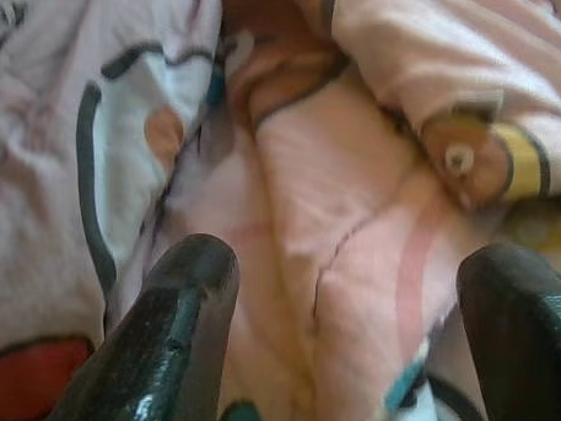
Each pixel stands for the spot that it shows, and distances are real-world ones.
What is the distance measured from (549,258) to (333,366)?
12.1 centimetres

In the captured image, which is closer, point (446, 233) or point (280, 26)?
point (446, 233)

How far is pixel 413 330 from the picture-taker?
7.23 inches

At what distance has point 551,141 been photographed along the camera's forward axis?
0.213 meters

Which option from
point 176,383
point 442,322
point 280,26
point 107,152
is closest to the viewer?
point 176,383

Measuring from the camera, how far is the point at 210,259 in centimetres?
9.2

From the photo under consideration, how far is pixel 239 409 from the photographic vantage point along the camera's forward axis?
0.236 metres

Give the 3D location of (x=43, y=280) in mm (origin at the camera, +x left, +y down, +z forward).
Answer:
(108, 32, 228)

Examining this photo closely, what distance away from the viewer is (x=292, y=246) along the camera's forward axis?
0.224 metres

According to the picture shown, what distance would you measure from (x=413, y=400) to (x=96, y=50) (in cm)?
24.0

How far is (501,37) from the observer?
0.268m

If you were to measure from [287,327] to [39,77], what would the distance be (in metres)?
0.184

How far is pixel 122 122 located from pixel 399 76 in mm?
144

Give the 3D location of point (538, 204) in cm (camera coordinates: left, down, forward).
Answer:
(-12.6, -0.3, 23.3)

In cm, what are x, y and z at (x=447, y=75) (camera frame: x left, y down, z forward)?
(-7.7, -6.2, 22.7)

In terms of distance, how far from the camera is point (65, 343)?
236 mm

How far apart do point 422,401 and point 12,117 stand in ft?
0.767

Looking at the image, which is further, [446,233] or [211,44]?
[211,44]

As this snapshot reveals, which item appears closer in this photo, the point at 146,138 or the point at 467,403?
the point at 467,403

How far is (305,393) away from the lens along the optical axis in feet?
0.724

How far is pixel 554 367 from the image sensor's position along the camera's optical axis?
61 mm

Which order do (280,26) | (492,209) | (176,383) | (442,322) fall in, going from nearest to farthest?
(176,383), (442,322), (492,209), (280,26)

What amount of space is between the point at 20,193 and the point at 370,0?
199 mm
